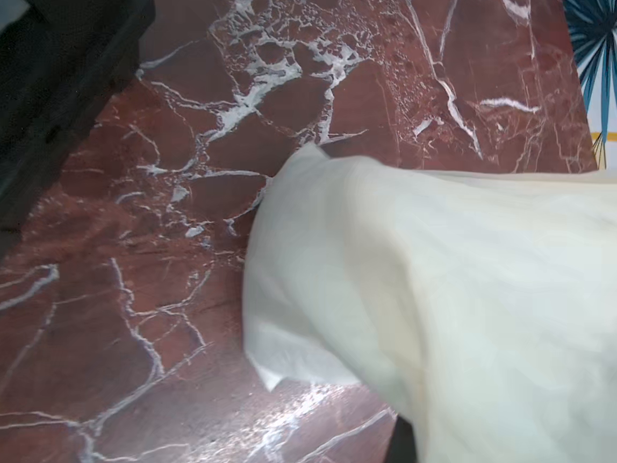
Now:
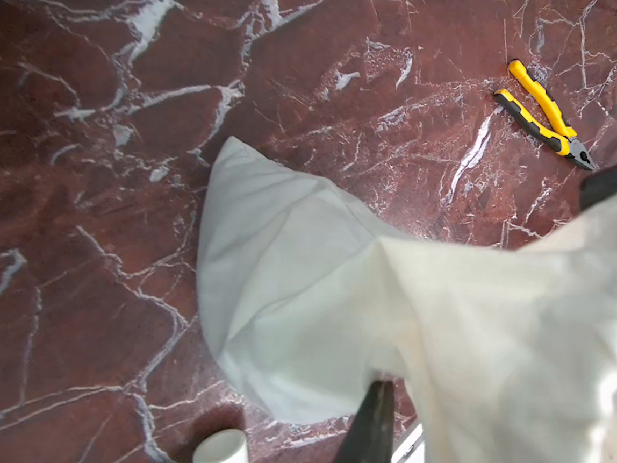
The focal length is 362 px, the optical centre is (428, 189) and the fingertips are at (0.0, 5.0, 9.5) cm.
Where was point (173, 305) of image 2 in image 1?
[159, 351]
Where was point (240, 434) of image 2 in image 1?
out of view
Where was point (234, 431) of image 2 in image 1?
out of view
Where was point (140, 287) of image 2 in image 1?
[137, 327]
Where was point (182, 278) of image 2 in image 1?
[176, 328]
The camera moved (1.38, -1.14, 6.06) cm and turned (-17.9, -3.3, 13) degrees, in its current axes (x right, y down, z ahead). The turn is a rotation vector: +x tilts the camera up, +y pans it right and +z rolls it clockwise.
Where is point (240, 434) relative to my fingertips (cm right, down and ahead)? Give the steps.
In image 1: out of view, so can't triangulate
Estimated depth ~ 27.8 cm
Right of the camera ~ -14.5 cm
Down from the camera ~ 17.6 cm
From the fingertips = (right, down, depth) - fingertips = (-14.5, 17.6, 27.8) - (0.0, 5.0, 9.5) = (-14.5, 12.6, 18.3) cm
Would closing now pinch that exact spot? no
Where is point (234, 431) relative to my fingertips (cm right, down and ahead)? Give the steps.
In image 1: out of view, so can't triangulate
Estimated depth ~ 28.1 cm
Right of the camera ~ -15.1 cm
Down from the camera ~ 17.6 cm
From the fingertips = (right, down, depth) - fingertips = (-15.1, 17.6, 28.1) - (0.0, 5.0, 9.5) = (-15.1, 12.6, 18.6) cm
Would closing now pinch that exact spot? no
